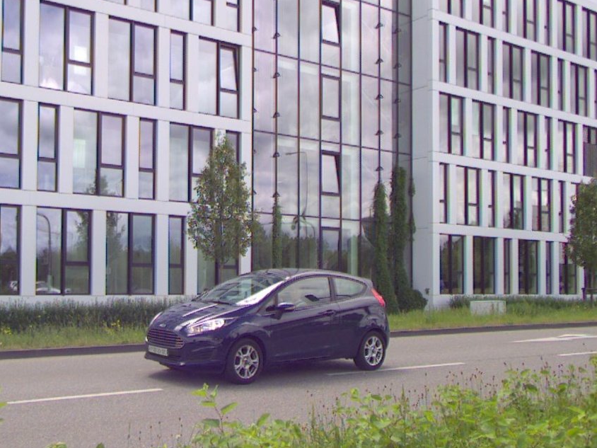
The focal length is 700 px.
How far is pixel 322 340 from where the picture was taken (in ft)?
33.0

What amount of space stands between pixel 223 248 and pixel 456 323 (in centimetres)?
793

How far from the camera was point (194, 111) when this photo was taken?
27.8 meters

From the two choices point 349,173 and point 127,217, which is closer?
point 127,217

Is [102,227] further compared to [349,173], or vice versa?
[349,173]

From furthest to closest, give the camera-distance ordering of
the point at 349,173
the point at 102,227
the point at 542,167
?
the point at 542,167
the point at 349,173
the point at 102,227

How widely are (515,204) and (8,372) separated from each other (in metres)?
37.5

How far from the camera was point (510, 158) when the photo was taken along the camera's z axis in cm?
4228

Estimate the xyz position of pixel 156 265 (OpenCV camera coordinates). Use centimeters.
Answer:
(-543, 149, 2617)

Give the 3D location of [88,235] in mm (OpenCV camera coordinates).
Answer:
(-7576, 379, 24403)

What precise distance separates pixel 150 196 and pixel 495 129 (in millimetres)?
22581

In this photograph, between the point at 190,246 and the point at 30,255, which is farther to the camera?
the point at 190,246

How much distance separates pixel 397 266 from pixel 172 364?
1097 inches

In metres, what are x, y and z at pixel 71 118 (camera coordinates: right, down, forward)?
(-8.12, -3.68, 24.11)

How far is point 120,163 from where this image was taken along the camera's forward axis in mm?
25528

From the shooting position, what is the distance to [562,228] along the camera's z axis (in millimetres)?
45453

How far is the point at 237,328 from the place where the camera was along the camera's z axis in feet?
30.2

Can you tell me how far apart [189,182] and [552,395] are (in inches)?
709

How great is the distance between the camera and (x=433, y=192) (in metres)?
37.6

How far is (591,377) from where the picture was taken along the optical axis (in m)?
6.83

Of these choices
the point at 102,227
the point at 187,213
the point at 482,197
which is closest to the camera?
the point at 102,227

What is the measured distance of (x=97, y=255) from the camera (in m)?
24.5

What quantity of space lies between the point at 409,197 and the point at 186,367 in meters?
29.5
